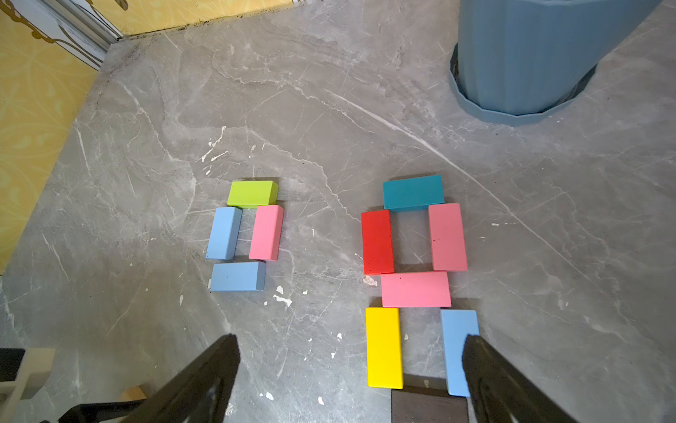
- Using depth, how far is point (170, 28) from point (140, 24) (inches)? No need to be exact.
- 3 in.
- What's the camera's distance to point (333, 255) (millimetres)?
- 260 mm.
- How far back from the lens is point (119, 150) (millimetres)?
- 398 mm.
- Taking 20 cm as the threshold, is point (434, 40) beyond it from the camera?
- Yes.
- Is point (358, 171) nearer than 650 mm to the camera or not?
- Yes.
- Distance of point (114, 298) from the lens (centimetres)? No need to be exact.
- 31 cm.
